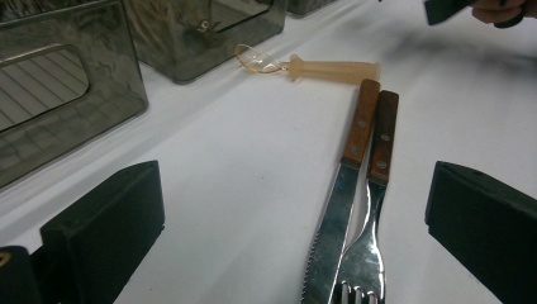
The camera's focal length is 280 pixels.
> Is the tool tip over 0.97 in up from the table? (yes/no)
Yes
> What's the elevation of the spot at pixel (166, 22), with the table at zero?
2.0 in
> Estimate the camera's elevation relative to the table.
5.4 in
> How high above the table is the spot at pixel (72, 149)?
0.0 in
